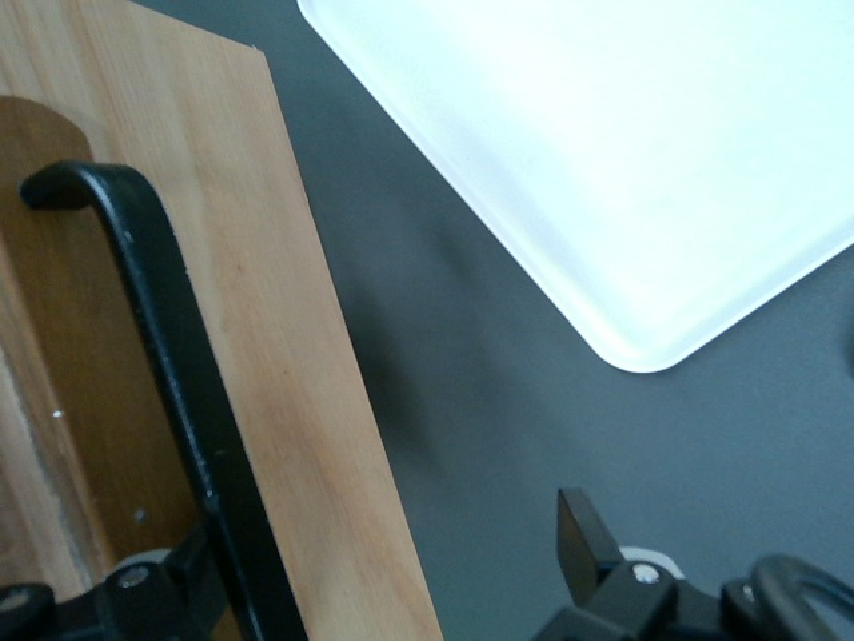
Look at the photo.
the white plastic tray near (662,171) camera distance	30.1cm
